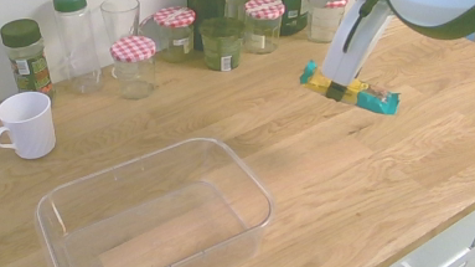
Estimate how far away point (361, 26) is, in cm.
49.8
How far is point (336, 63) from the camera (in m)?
0.534
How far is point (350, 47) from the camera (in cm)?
51.4
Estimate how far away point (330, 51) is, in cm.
53.0
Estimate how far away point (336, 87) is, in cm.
66.2
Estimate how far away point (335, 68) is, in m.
0.540
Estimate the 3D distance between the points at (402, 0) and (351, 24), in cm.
11.5
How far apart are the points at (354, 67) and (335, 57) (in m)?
0.022
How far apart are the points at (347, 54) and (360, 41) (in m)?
0.020
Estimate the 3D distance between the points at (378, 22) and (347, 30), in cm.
3.1
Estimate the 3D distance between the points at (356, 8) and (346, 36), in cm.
3.3
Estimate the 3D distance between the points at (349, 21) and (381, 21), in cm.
3.4
